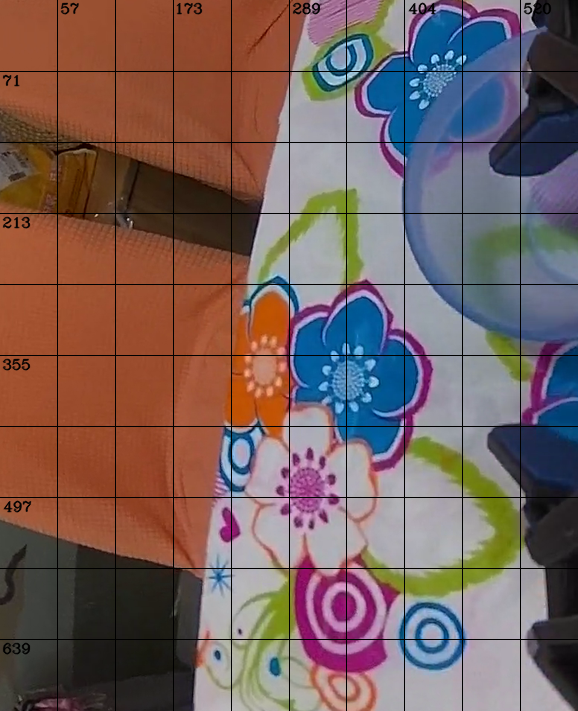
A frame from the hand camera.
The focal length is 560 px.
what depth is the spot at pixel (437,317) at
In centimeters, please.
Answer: 20.2 centimeters
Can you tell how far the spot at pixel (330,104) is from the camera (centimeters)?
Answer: 26.2 centimeters
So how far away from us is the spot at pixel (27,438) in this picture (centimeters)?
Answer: 58.7 centimeters
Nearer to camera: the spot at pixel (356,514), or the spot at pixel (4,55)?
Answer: The spot at pixel (356,514)
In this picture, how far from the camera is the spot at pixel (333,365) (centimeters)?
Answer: 23.2 centimeters
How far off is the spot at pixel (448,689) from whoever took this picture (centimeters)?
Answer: 17.1 centimeters
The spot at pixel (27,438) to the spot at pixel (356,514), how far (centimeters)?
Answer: 49.9 centimeters
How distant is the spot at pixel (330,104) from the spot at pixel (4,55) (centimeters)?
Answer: 55.1 centimeters
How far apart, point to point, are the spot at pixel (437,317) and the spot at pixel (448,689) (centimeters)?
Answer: 14.2 centimeters
